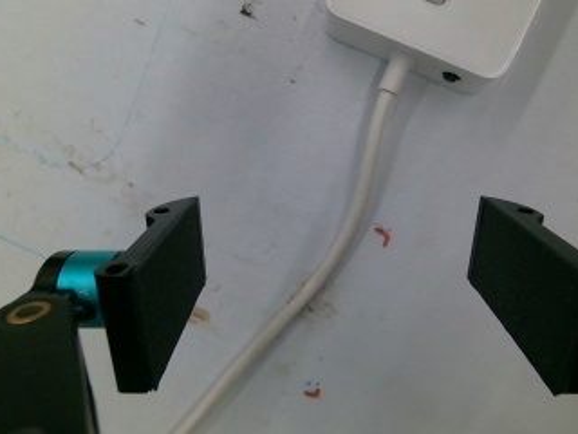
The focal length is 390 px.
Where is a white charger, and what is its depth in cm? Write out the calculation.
Location: (459, 35)
Opposite edges: (351, 46), (519, 46)
Span in pixels = 519 - 351 = 168 px
True span ≈ 7.4 cm
Distance from the camera = focal length × true span / span in pixels = 390 × 7.4 / 168 = 17.2 cm
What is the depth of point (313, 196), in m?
0.21
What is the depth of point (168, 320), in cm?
8.5
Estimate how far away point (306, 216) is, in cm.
21.0
